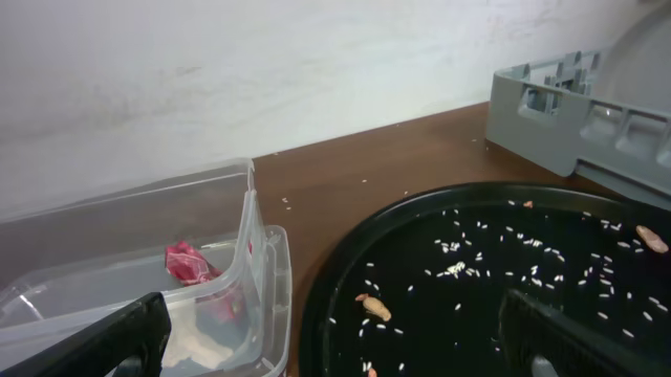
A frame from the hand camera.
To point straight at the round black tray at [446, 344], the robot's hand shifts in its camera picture down.
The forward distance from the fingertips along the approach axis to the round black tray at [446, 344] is 4.1 in.
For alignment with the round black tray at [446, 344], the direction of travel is right.
